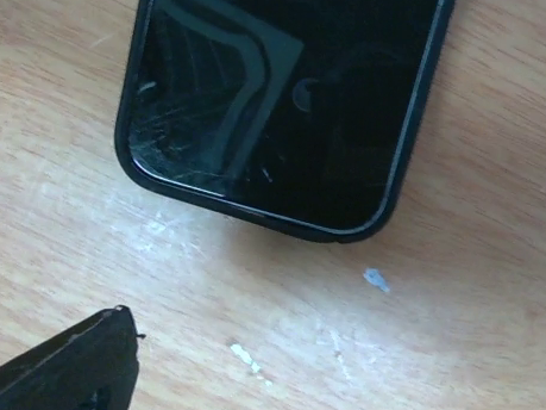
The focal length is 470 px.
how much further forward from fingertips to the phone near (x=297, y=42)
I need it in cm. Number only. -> 4.9
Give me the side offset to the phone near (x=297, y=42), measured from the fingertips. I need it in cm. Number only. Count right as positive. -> -1.2
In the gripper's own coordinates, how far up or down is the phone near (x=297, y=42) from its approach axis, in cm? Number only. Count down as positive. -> -4.9
